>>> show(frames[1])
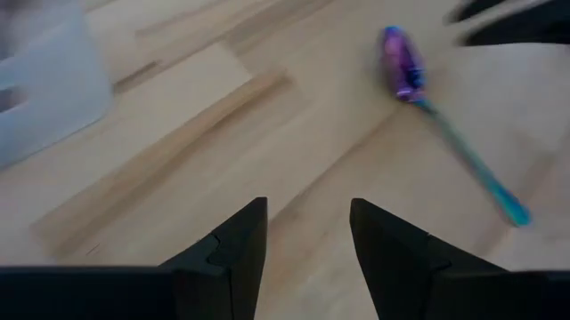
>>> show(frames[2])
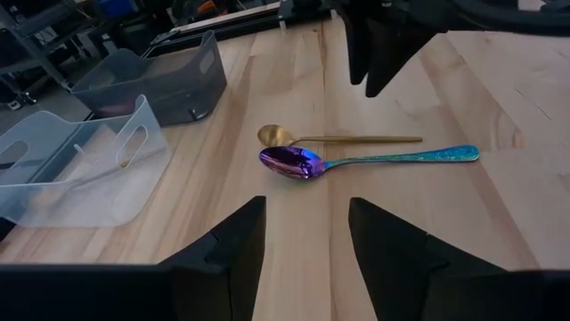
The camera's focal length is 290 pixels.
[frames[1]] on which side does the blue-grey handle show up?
Right

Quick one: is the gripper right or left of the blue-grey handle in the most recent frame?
Left

